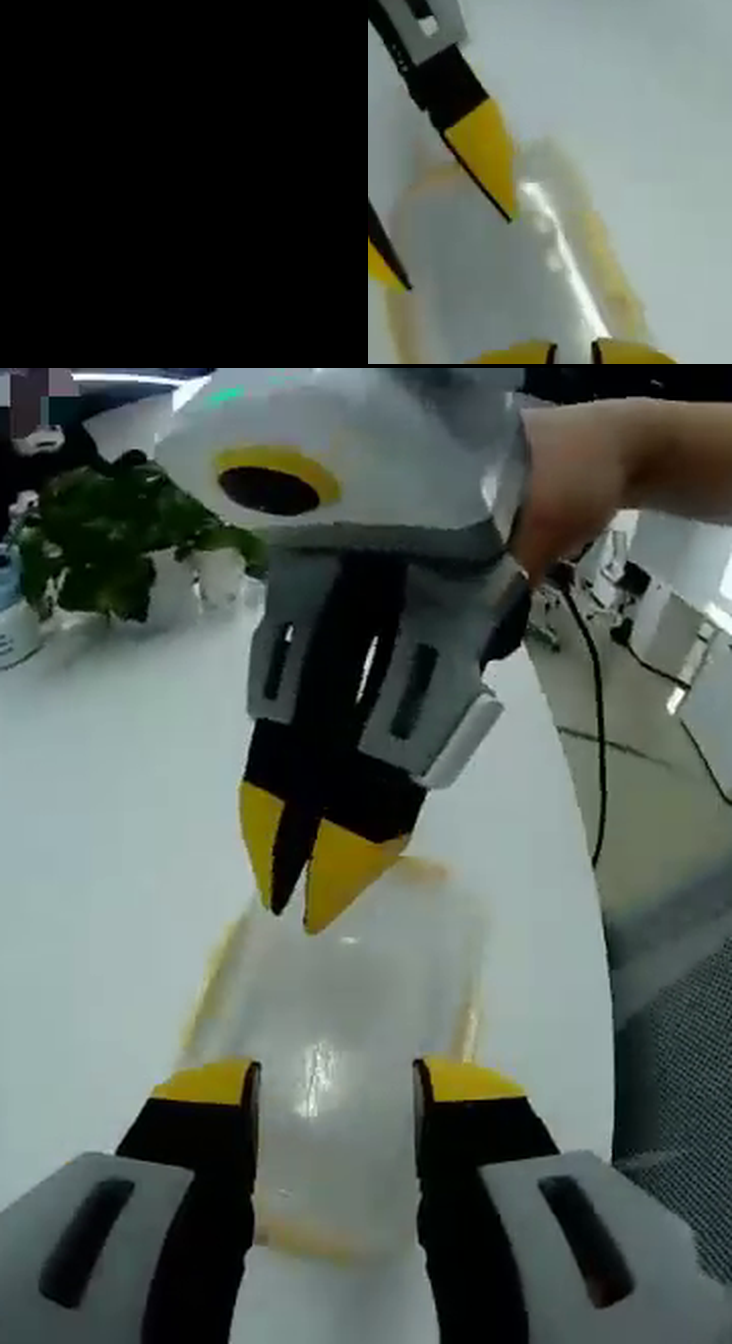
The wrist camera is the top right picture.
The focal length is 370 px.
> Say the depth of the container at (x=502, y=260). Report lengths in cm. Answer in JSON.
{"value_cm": 25.0}
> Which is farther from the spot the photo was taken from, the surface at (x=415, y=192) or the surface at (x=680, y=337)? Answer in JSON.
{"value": "surface at (x=415, y=192)"}
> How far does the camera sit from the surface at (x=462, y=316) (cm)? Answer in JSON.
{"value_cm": 23.4}
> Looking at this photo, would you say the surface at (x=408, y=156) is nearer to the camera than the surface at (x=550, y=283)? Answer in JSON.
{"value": false}
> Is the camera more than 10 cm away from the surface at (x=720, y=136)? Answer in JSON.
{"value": true}
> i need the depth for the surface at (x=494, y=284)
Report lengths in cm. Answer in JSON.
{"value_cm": 24.3}
